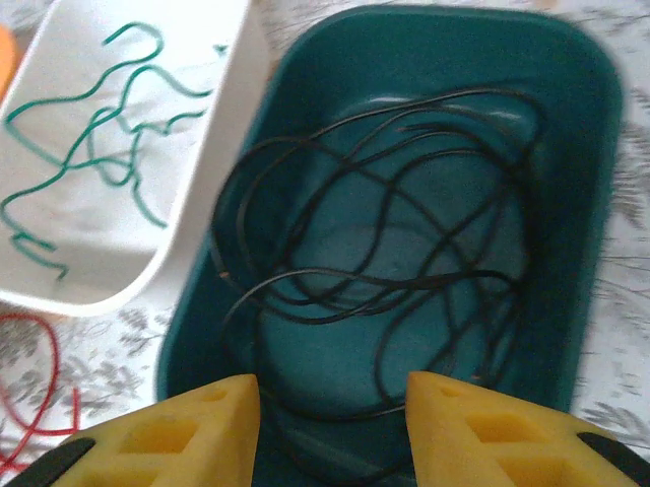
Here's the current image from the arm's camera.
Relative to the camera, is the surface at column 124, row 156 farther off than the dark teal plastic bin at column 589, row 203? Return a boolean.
true
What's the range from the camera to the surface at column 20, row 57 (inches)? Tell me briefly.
About 11.1 inches.
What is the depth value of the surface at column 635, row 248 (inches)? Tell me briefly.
8.0 inches, roughly.
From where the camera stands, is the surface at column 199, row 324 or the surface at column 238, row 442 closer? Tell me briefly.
The nearer one is the surface at column 238, row 442.
